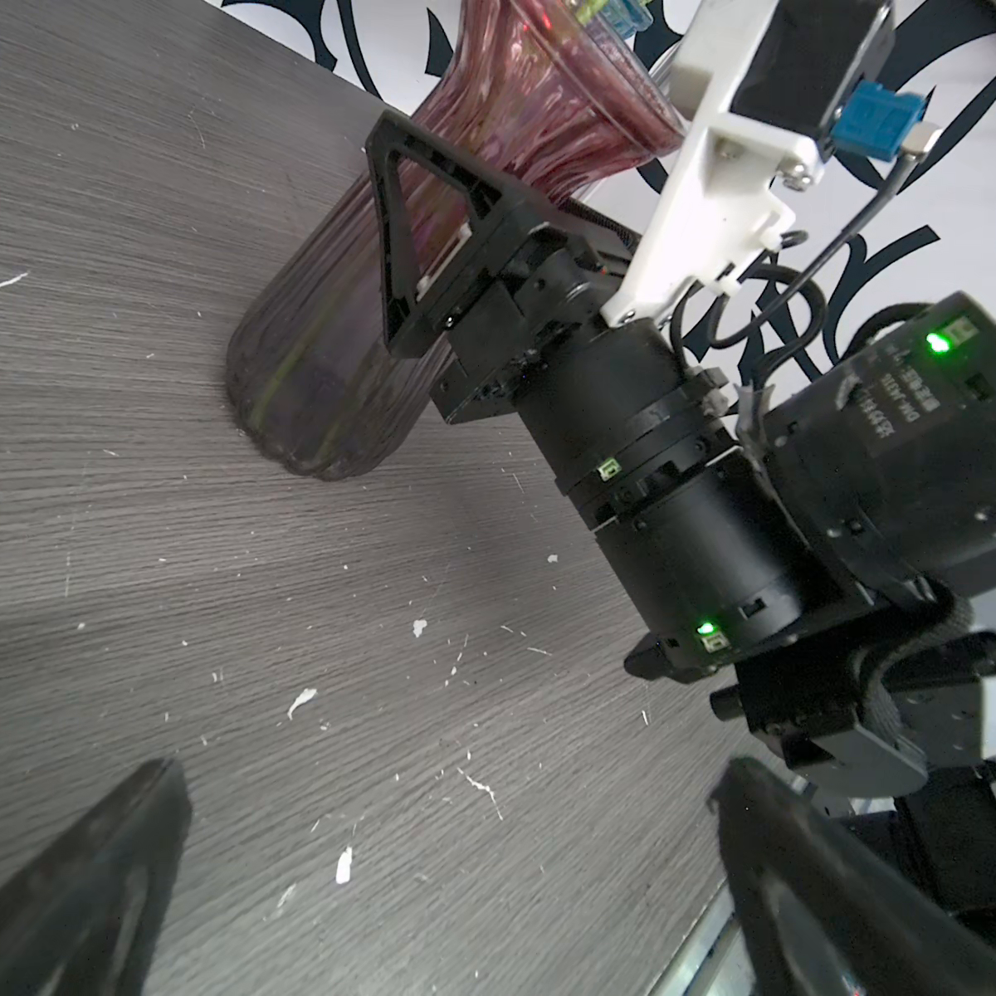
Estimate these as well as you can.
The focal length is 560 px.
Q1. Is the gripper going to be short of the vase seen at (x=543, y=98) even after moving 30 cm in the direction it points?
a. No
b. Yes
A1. a

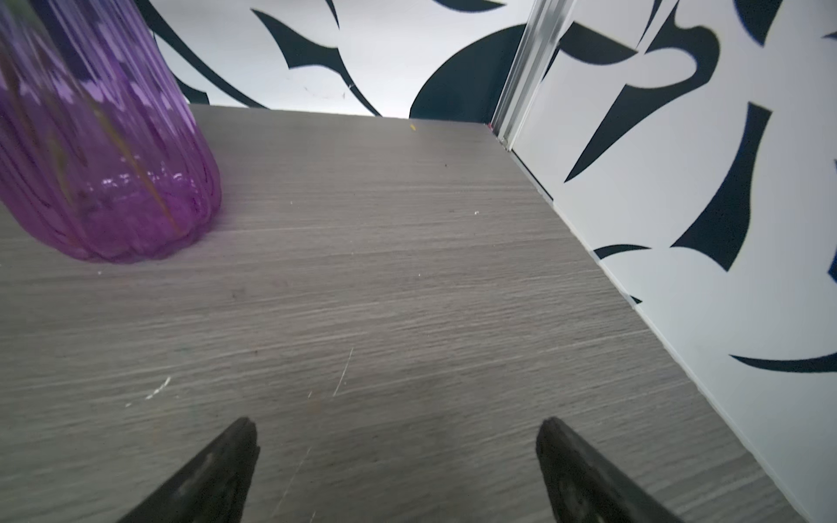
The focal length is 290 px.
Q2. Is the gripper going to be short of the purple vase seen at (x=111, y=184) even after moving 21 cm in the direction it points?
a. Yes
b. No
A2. b

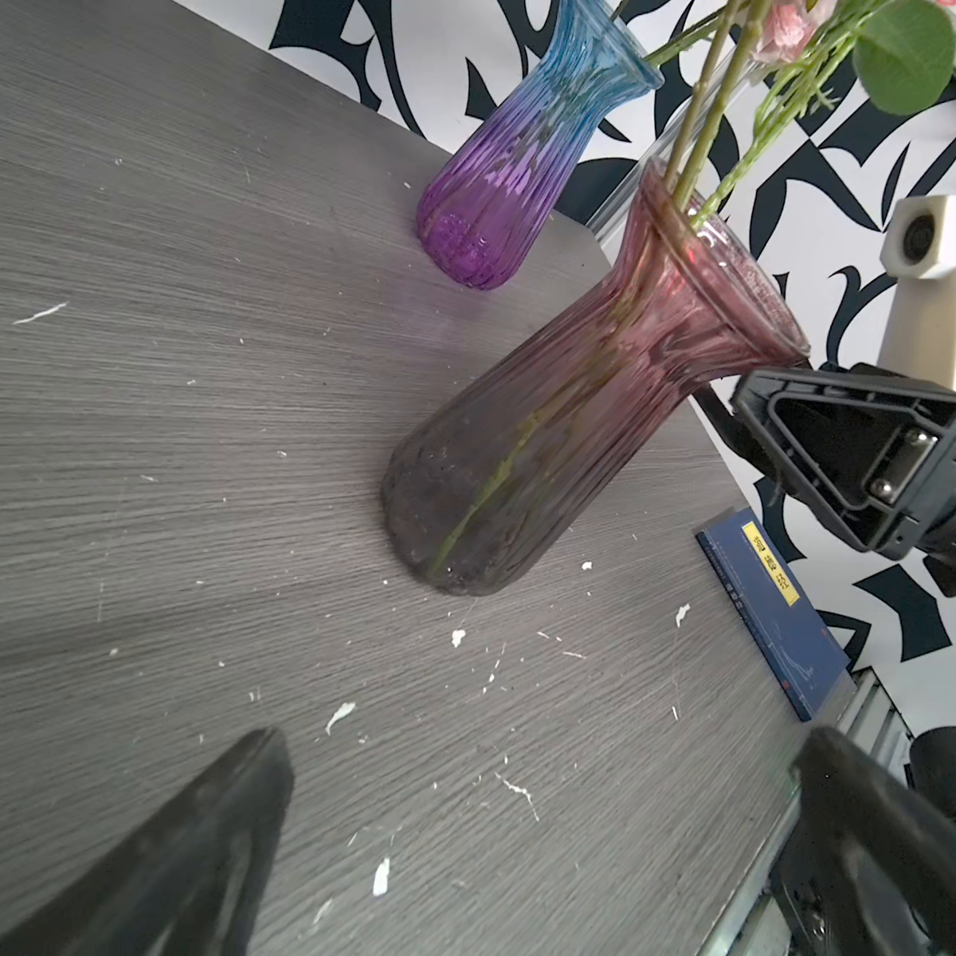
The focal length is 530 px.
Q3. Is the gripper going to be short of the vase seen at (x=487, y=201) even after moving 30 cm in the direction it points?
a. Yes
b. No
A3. a

